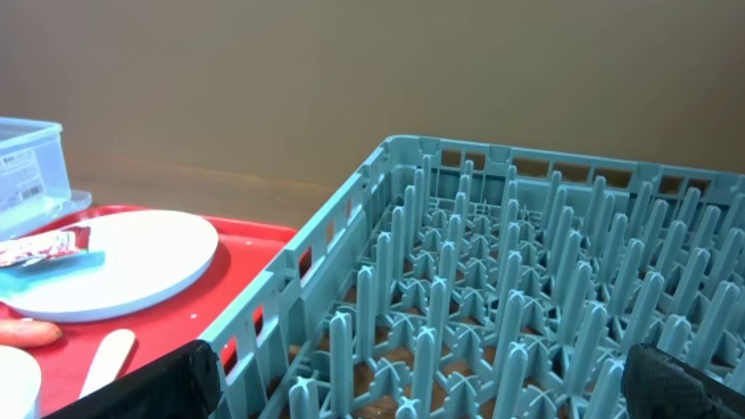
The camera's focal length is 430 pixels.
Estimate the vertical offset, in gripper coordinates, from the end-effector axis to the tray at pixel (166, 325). Down by 17.5 cm.
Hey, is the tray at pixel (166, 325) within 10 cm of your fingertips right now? No.
